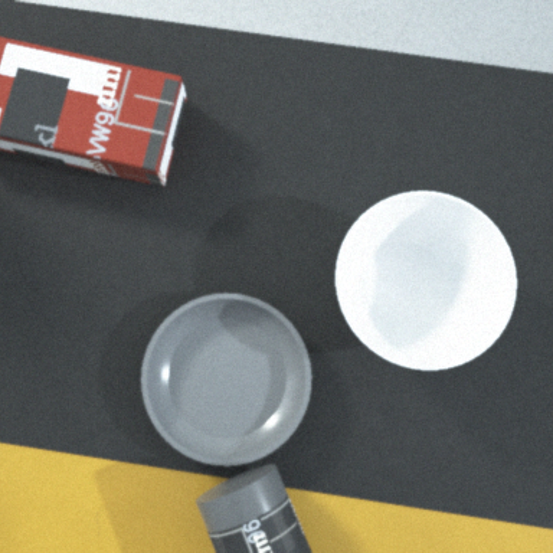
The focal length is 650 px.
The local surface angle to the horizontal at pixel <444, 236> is 62°.
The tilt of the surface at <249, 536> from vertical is 86°.
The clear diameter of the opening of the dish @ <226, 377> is 8.4 centimeters.
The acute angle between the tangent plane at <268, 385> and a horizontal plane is 0°.
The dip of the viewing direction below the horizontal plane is 82°.
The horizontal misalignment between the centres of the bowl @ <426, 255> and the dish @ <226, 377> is 11.0 centimeters.
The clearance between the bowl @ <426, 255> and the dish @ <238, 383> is 2.9 centimeters.
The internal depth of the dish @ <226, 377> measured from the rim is 1.2 centimeters.
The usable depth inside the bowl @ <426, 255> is 3.9 centimeters.
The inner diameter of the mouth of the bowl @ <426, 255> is 8.5 centimeters.
